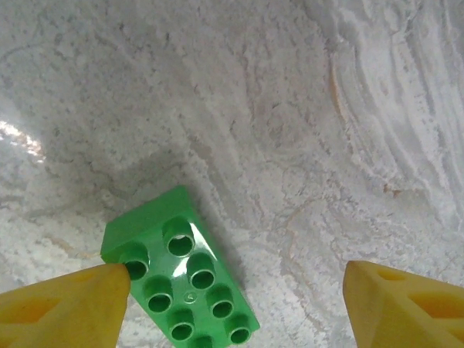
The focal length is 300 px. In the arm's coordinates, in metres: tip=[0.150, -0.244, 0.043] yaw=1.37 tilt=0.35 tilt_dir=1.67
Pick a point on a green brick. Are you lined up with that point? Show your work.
Green brick: pixel (181, 274)
Where the gripper would land: (219, 253)
Error right in the image ≈ -0.014 m
Error up in the image ≈ -0.007 m
Image right, in the arm's axes = (cos(yaw), sin(yaw)) = (cos(1.37), sin(1.37)) = (0.199, 0.980)
Image up, in the arm's axes = (-sin(yaw), cos(yaw)) = (-0.980, 0.199)
Move = error right * image right + error up * image up = -0.014 * (0.199, 0.980) + (-0.007) * (-0.980, 0.199) = (0.004, -0.015) m
New position = tip + move = (0.150, -0.244) + (0.004, -0.015) = (0.154, -0.259) m
Distance to move = sqrt(0.004^2 + (-0.015)^2) = 0.016 m
Lined up (within 0.02 m)? 0.016 < 0.02, so yes
